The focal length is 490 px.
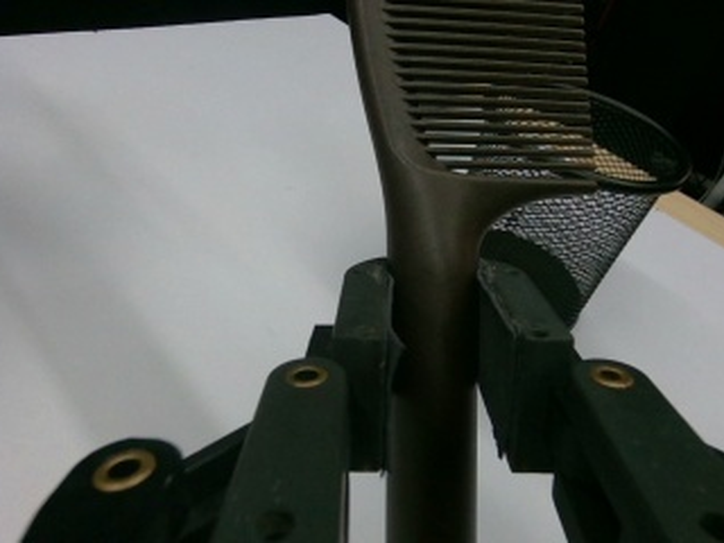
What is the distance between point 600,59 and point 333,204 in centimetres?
180.2

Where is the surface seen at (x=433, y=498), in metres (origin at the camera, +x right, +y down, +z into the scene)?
(0.012, 0.038, 0.082)

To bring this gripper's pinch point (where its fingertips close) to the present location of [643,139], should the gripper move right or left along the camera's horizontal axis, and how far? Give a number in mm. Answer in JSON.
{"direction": "right", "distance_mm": 114}

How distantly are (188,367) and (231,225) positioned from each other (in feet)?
0.303

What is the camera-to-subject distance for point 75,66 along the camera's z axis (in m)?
0.366

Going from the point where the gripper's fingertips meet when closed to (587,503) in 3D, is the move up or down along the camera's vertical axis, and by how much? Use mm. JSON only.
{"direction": "down", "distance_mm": 24}

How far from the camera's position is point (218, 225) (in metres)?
0.269

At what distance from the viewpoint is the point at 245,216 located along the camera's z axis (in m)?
0.277

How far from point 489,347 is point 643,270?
272 mm

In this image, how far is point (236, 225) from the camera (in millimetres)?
271

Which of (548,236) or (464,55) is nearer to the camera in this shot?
(464,55)

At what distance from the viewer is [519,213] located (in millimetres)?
196

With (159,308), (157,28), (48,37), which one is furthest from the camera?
(157,28)

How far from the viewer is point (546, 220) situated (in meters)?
0.191

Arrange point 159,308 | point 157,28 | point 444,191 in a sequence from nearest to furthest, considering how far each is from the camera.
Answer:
point 444,191, point 159,308, point 157,28

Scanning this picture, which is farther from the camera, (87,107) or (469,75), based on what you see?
(87,107)

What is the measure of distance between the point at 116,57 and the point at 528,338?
16.55 inches

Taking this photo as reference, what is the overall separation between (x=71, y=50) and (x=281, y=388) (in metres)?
0.422

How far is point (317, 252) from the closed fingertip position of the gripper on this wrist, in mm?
159

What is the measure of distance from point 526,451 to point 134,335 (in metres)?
0.184

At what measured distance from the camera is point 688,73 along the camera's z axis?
1.360m

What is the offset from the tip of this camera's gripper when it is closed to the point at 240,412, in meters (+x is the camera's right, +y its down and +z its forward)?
(-0.062, 0.048, 0.082)

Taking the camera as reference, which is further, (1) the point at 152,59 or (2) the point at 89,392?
(1) the point at 152,59

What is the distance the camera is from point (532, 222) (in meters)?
0.194

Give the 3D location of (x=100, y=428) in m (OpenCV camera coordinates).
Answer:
(-0.093, 0.056, 0.181)

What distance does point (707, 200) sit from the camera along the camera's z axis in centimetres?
140.0

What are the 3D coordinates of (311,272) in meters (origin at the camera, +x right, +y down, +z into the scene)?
(-0.025, 0.001, 0.253)
